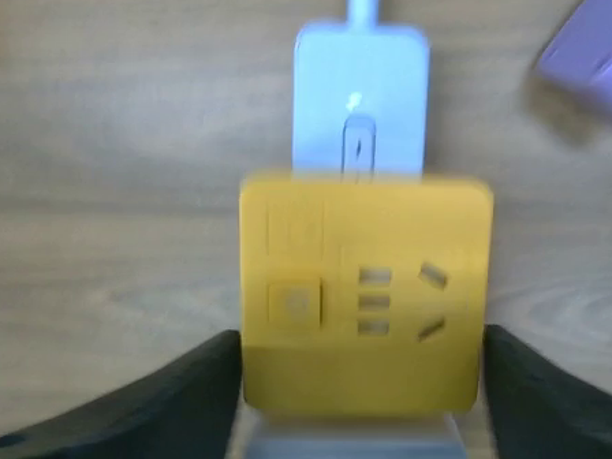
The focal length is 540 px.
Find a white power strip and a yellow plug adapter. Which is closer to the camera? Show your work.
White power strip: at (361, 82), depth ≈ 17.6 cm
Yellow plug adapter: at (365, 253), depth ≈ 12.8 cm
Comparison: 12.8 < 17.6
Answer: yellow plug adapter
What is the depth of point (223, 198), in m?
0.216
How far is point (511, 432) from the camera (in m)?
0.119
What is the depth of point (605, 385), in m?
0.219
